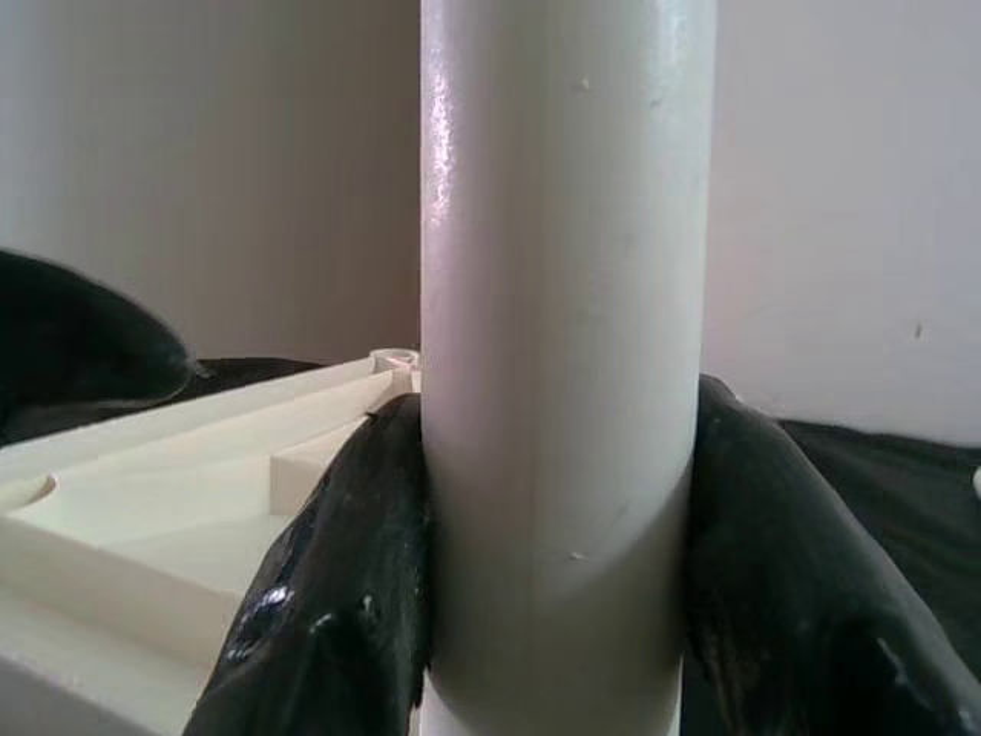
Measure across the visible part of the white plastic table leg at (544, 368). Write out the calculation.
Real span ≈ 3.1 cm
Edges: (423, 368), (698, 368)
Span in the image = 698 - 423 = 275 px
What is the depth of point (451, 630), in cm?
7.2
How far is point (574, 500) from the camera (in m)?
0.065
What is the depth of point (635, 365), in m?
0.064
